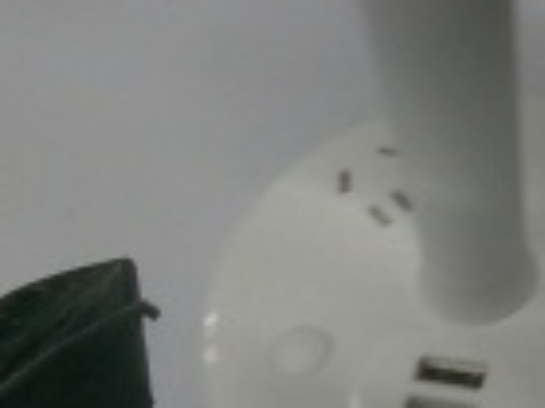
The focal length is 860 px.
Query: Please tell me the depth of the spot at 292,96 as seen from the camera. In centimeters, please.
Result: 27.0
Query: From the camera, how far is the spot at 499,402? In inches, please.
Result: 5.8
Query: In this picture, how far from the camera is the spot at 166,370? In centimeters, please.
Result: 21.2
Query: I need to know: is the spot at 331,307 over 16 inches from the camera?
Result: Nope.
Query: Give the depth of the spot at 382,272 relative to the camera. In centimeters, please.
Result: 17.6
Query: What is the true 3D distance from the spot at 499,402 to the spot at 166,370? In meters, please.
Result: 0.091
